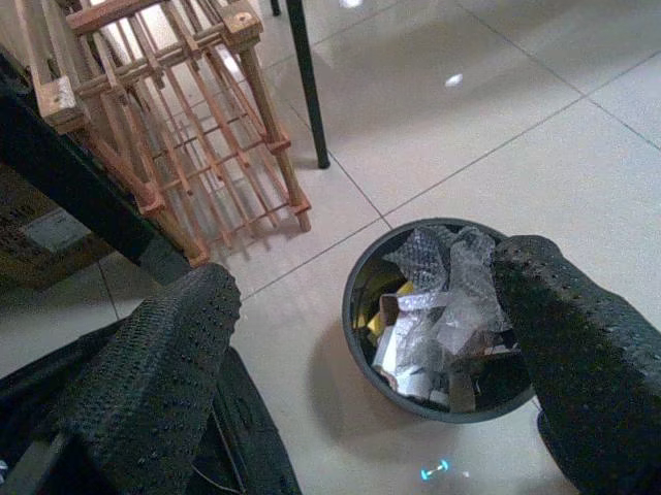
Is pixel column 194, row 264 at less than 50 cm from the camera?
No
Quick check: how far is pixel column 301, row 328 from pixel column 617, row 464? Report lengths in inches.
Around 26.9 in.
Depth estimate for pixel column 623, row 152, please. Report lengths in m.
Around 0.792 m.
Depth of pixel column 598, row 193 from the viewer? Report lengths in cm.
Approximately 76.3 cm.
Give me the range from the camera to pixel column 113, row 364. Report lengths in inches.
Looks like 2.5 in.
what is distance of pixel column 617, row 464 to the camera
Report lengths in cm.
The camera is 6.2 cm from pixel column 617, row 464.
